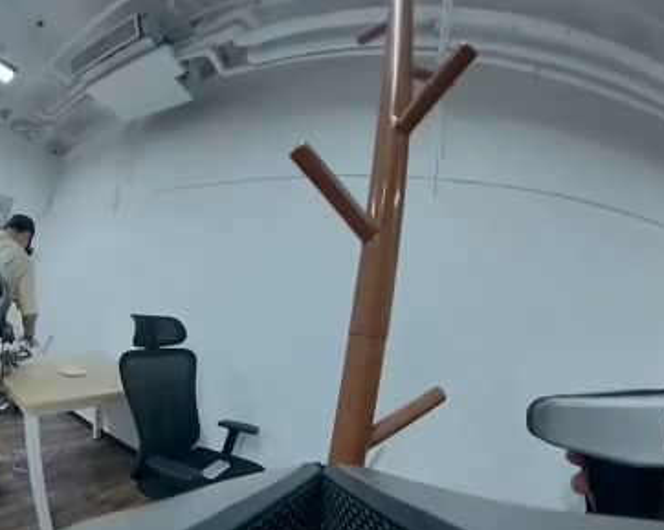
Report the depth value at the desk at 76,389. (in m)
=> Approximately 0.96 m
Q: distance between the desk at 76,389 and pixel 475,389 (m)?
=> Approximately 2.02 m
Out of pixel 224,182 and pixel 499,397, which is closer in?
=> Pixel 499,397
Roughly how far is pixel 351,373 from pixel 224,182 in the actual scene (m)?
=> Approximately 1.98 m
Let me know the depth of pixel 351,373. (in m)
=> Approximately 0.20 m
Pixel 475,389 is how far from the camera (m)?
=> Approximately 1.21 m
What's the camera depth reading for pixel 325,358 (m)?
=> Approximately 1.41 m
